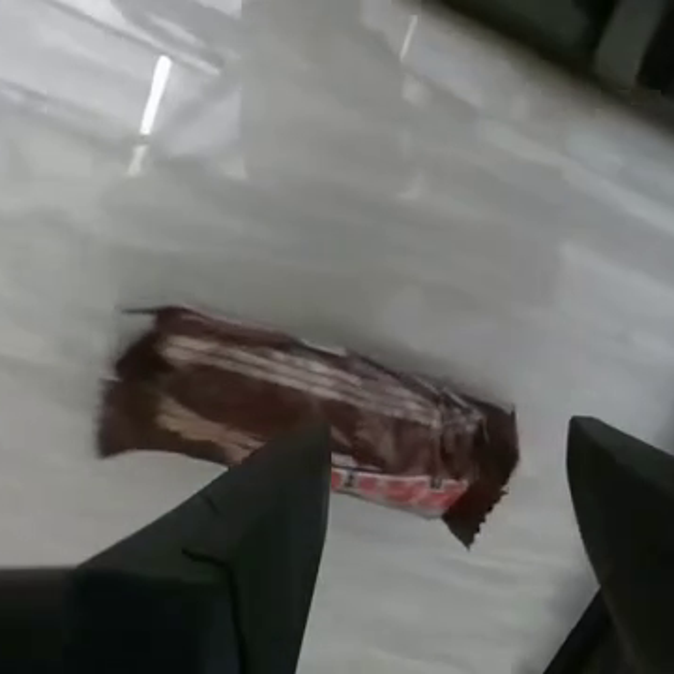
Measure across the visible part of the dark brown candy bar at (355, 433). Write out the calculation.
Real span ≈ 9.5 cm
Opposite edges: (116, 375), (512, 471)
Span in the image = √((512 − 116)² + (471 − 375)²) = 407 px
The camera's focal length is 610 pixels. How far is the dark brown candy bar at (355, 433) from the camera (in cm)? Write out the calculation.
Distance from the camera = focal length × real span / span in the image = 610 × 9.5 / 407 = 14.2 cm
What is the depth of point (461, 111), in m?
0.131
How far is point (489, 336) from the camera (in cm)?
15.0
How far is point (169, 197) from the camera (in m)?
0.129
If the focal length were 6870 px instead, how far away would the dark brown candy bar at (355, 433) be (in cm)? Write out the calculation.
Distance from the camera = focal length × real span / span in the image = 6870 × 9.5 / 407 = 160.4 cm
